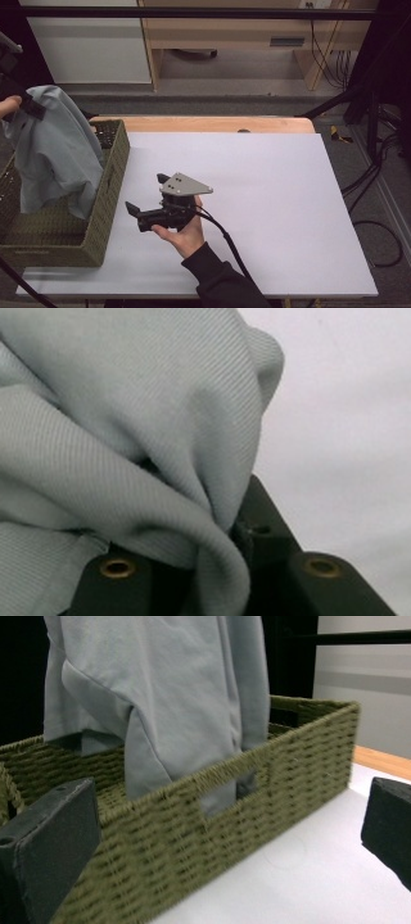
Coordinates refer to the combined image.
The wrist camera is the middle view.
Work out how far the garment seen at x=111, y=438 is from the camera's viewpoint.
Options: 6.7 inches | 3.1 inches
3.1 inches
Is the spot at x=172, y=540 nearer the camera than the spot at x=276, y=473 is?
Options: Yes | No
Yes
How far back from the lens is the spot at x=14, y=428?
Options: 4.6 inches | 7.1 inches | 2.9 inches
2.9 inches
